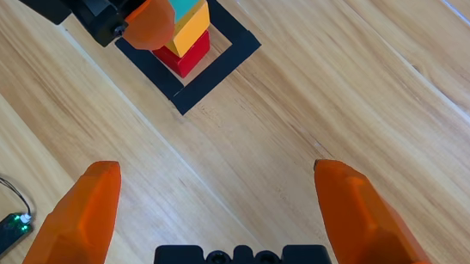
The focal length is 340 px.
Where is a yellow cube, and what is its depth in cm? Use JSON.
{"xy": [193, 23], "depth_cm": 25.7}
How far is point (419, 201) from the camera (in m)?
0.300
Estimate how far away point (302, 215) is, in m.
0.305
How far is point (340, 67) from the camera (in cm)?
31.7
